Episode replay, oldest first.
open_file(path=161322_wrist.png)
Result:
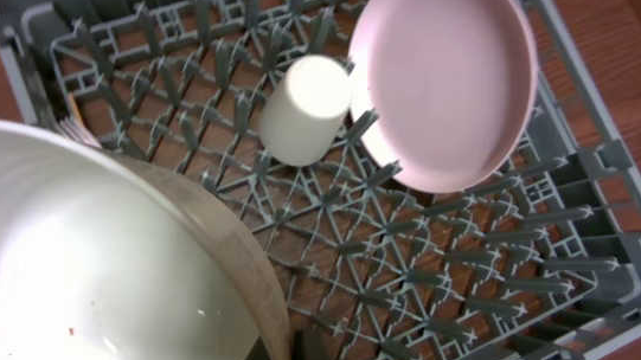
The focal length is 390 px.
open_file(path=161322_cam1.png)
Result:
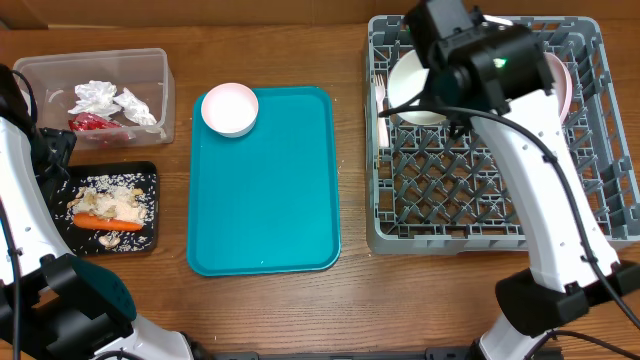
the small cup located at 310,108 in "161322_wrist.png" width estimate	6.4 cm.
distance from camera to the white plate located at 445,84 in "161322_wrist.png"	32.9 cm.
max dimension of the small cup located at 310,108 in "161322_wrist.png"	10.4 cm.
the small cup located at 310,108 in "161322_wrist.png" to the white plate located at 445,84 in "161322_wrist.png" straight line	12.4 cm.
